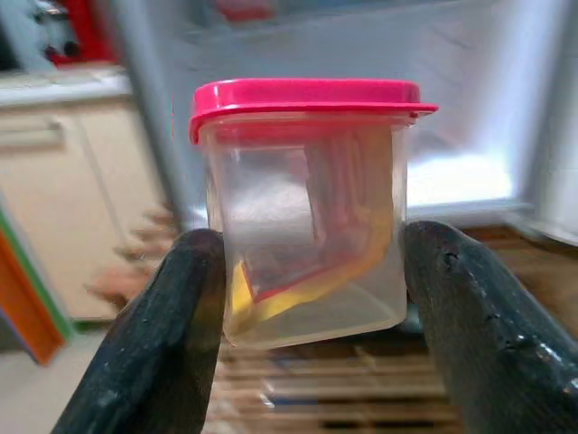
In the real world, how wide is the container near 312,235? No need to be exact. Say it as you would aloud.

Six centimetres

